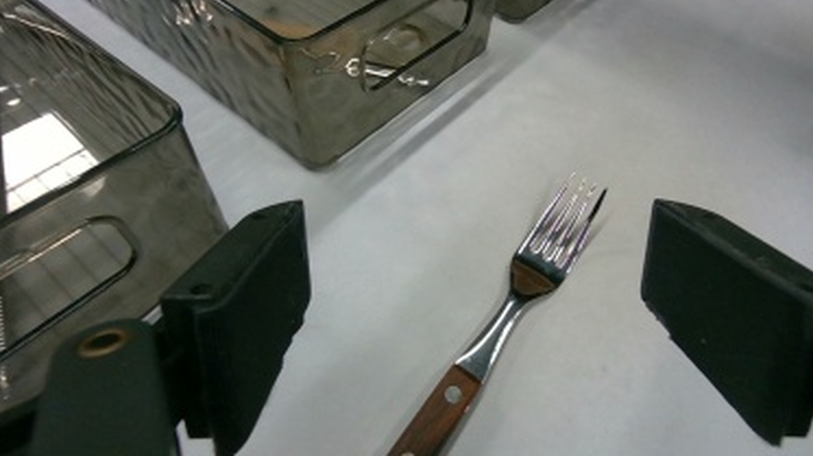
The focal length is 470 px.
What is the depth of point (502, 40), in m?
0.319
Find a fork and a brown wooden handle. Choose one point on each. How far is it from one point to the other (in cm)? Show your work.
Fork: pixel (550, 249), depth ≈ 21.8 cm
Brown wooden handle: pixel (432, 426), depth ≈ 16.3 cm
Difference in the image plane ≈ 7.6 cm
Depth difference = 21.8 − 16.3 = 5.5 cm
Total distance = √(difference in the image plane² + depth difference²) = √(7.6² + 5.5²) = 9.4 cm
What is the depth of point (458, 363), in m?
0.181
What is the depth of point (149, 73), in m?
0.273
